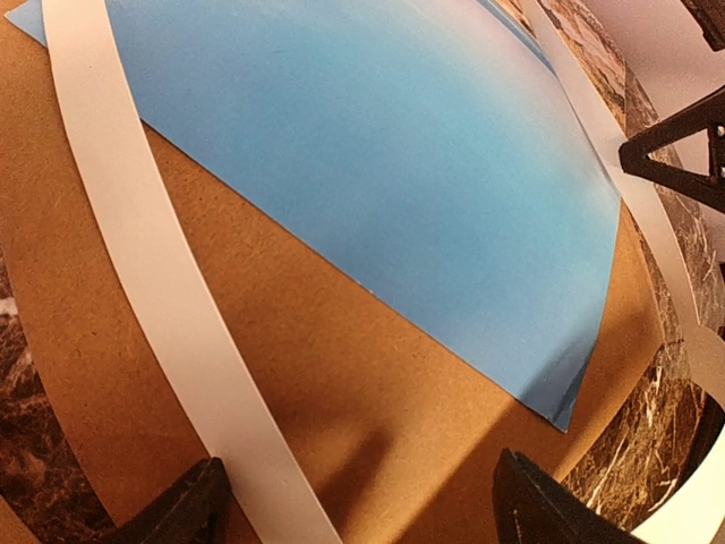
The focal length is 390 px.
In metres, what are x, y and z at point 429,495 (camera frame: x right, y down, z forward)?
(0.027, 0.079, 0.121)

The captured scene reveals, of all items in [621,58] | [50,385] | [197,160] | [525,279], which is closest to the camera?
[50,385]

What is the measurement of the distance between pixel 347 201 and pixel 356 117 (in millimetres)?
35

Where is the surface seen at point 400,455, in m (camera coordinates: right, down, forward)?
(0.016, 0.060, 0.119)

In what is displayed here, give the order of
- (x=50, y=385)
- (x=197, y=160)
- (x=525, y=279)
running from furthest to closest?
(x=525, y=279) > (x=197, y=160) > (x=50, y=385)

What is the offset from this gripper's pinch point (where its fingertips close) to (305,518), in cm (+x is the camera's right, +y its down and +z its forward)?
(-1.7, 2.1, 1.0)

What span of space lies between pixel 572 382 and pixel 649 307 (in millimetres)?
107

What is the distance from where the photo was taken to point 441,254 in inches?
5.50

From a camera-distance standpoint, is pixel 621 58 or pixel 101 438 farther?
pixel 621 58

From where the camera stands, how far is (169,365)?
0.319 ft

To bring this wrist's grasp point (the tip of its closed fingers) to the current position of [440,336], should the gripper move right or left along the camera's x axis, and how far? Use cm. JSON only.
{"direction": "right", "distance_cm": 2.8}

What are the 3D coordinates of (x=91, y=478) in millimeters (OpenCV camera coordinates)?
(-73, 57, 81)

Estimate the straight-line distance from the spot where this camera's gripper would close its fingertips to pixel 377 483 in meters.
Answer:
0.027

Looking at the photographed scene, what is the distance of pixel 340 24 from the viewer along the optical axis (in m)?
0.143

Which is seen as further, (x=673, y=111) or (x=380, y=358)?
(x=673, y=111)

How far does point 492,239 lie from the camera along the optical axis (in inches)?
5.99

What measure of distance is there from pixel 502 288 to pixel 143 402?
0.442 ft

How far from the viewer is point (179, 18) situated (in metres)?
0.115

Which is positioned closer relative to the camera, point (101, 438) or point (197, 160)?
point (101, 438)

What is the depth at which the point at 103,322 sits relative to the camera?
0.092 metres

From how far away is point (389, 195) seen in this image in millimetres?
135

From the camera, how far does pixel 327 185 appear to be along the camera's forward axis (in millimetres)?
126

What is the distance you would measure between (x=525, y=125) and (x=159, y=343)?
19.0 cm

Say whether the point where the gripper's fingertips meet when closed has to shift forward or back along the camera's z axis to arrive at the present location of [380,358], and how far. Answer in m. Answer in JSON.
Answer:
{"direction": "forward", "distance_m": 0.030}

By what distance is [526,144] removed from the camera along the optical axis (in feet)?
0.574

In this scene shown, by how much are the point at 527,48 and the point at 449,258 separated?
16.7 centimetres

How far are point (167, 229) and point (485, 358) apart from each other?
11.9 cm
